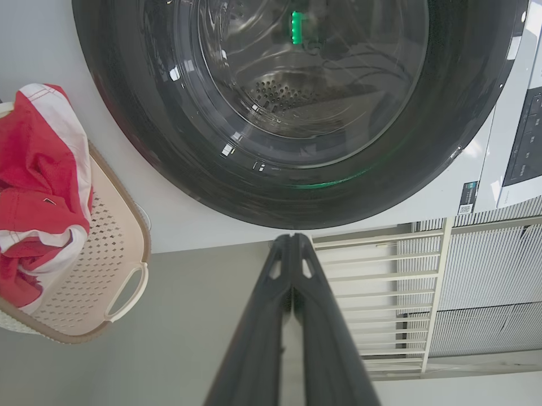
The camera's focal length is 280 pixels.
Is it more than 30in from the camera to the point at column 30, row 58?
no
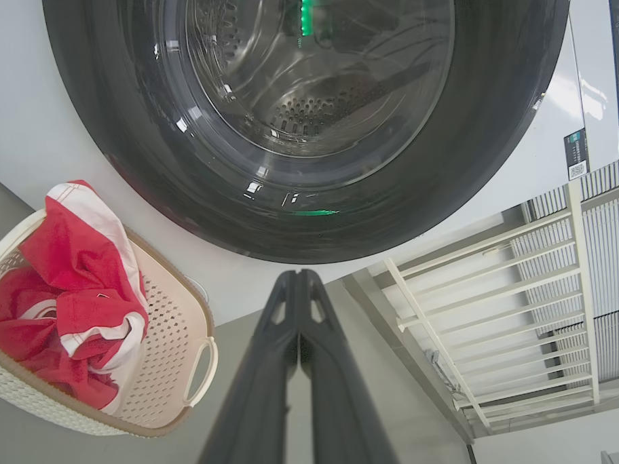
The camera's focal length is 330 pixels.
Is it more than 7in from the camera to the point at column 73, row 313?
yes
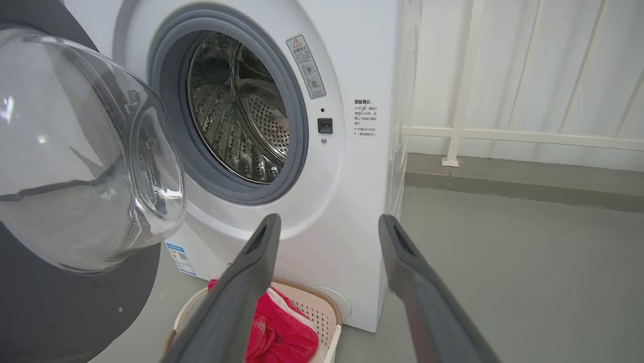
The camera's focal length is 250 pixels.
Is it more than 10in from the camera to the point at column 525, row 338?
yes
